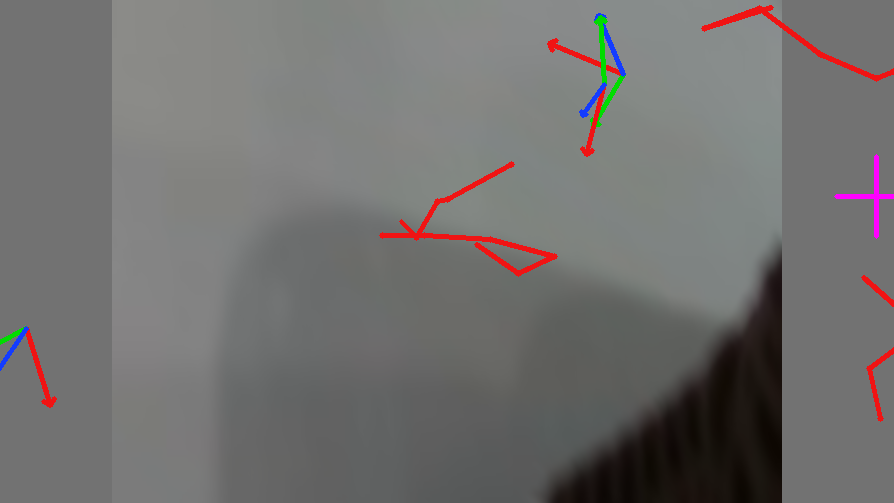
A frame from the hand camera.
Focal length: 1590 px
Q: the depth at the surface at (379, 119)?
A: Roughly 33.5 centimeters
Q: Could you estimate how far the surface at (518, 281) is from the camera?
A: Roughly 34.3 centimeters
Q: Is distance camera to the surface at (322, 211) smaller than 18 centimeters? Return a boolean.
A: False
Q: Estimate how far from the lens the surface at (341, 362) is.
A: Roughly 30.0 centimeters
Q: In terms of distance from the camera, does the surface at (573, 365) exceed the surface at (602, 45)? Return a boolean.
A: False
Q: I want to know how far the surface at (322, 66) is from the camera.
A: Roughly 33.0 centimeters
